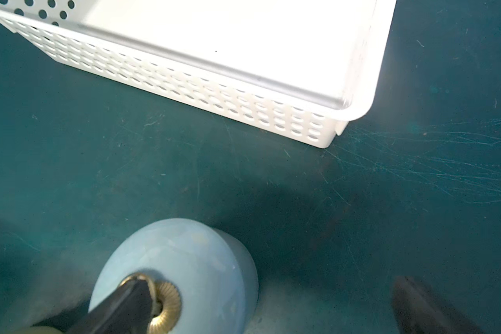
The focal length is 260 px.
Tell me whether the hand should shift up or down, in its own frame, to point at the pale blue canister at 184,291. down
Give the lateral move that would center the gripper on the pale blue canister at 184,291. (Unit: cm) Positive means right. -4
